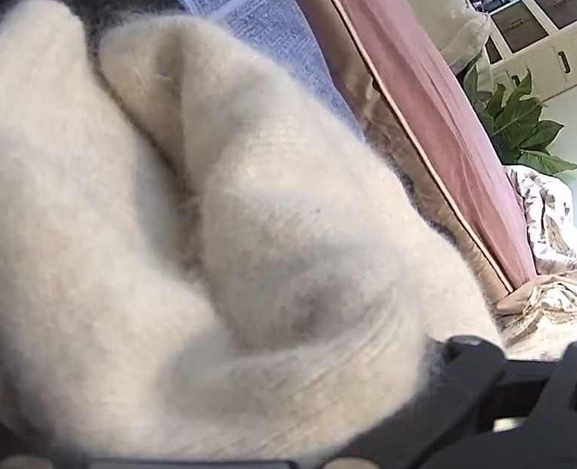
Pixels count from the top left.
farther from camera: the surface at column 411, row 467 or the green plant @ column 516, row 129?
The green plant @ column 516, row 129 is the more distant one.
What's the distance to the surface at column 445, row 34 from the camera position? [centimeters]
About 212.1 centimeters from the camera.
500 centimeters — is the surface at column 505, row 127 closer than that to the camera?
yes
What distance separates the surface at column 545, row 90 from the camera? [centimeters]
Close to 222.0 centimeters.
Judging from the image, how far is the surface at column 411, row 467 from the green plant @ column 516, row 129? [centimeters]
Around 214.2 centimeters.
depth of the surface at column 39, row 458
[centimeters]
Its depth is about 6.2 centimeters.
